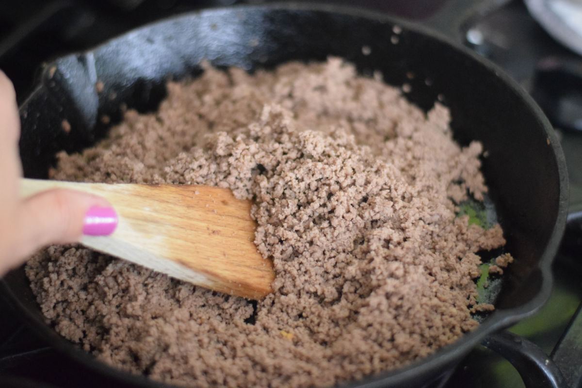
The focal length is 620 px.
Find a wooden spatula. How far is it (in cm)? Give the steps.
Position in the image: (181, 233)
Edge pixels: (22, 179), (271, 266)
Size in pixels = √((271 - 22)² + (266 - 179)²) = 264 px
True size ≈ 13.0 cm
Distance = focal length × true size / size in pixels = 620 × 13.0 / 264 = 30.5 cm
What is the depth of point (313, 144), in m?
0.324
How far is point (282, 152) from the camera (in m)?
0.330
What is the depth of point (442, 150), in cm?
36.6
